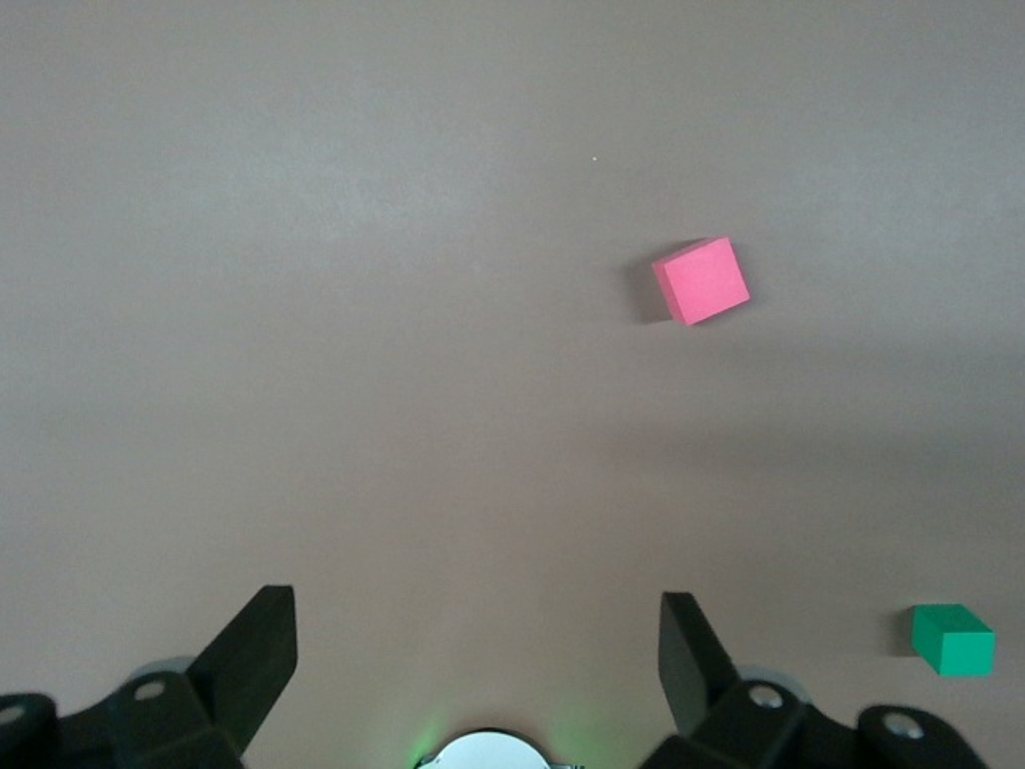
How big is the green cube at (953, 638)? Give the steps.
Physical span: about 7.0 cm
Opposite edges: (953, 604), (953, 675)
Span in pixels = 675 - 604 = 71 px
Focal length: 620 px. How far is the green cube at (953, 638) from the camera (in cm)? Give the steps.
Distance from the camera = focal length * physical span / span in pixels = 620 * 7.0 / 71 = 61.1 cm
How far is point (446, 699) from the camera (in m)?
0.713
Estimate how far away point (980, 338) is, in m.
0.596
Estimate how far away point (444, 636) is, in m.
0.696
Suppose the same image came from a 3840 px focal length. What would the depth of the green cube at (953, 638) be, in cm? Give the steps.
Distance from the camera = focal length * physical span / span in pixels = 3840 * 7.0 / 71 = 378.6 cm
